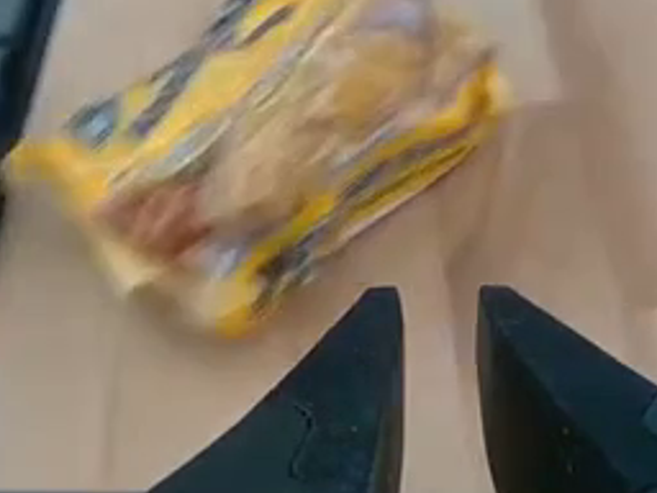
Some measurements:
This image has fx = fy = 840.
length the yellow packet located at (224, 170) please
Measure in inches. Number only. 5
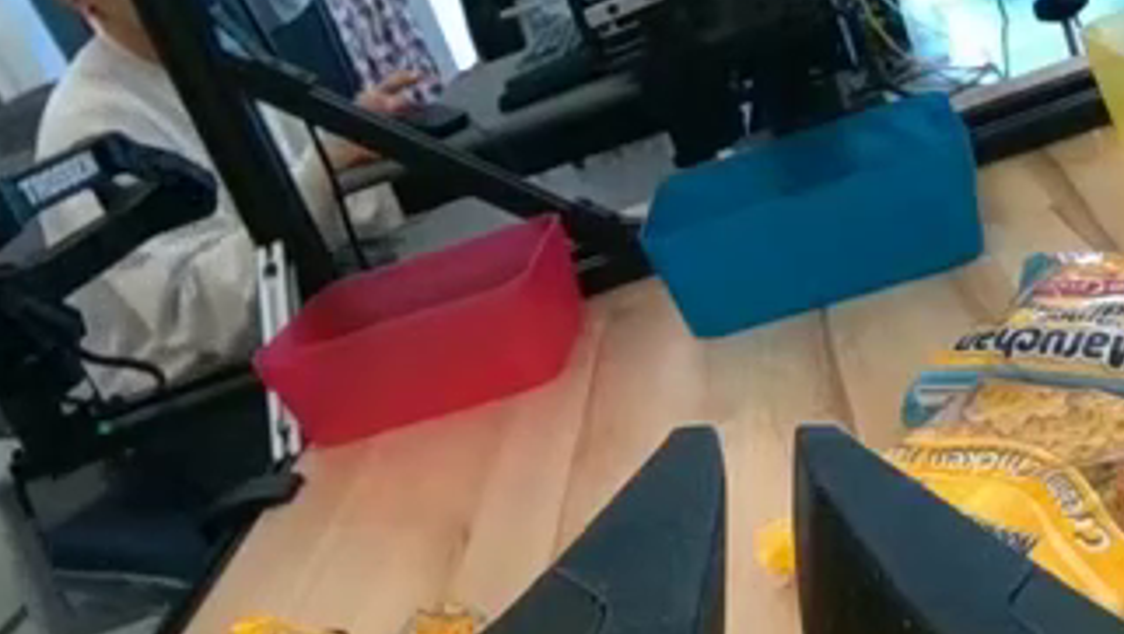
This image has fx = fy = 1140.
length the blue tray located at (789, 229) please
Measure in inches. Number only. 7
